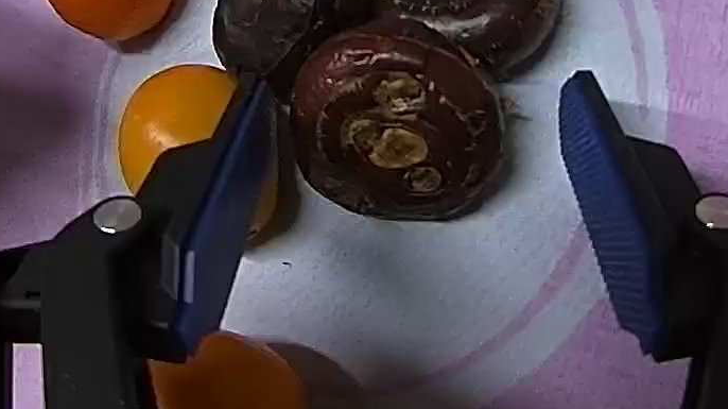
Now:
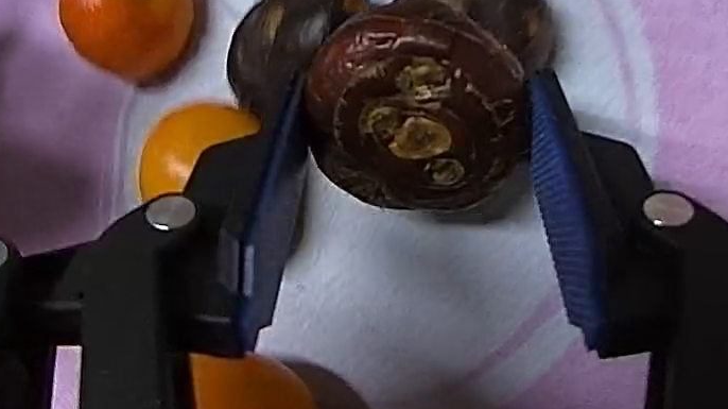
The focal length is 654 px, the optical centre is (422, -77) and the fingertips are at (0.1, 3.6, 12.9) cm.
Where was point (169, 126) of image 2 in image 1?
[152, 89]
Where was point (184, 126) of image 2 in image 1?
[167, 90]
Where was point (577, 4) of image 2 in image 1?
out of view
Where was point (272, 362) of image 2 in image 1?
[256, 345]
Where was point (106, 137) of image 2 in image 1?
[88, 99]
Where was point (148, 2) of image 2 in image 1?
out of view
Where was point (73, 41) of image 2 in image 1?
[54, 1]
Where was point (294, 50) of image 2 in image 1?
[285, 9]
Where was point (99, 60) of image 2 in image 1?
[80, 19]
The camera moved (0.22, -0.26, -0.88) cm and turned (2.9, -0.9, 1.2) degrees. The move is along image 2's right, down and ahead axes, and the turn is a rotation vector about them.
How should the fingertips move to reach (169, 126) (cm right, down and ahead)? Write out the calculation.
In image 1: (152, 89)
Lens distortion: too large to triangulate
Depth ~ 13.7 cm
Right of the camera ~ -5.8 cm
Down from the camera ~ 4.7 cm
From the fingertips = (right, down, depth) - fingertips = (-5.8, 4.7, 13.7) - (0.1, 3.6, 12.9) = (-5.9, 1.1, 0.8) cm
Between the fingers? no
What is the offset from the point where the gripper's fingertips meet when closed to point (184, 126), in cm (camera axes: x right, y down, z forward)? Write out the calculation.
In image 1: (167, 90)
Lens distortion: too large to triangulate
Depth ~ 13.6 cm
Right of the camera ~ -5.4 cm
Down from the camera ~ 4.6 cm
From the fingertips = (right, down, depth) - fingertips = (-5.4, 4.6, 13.6) - (0.1, 3.6, 12.9) = (-5.5, 1.0, 0.7) cm
Between the fingers? no
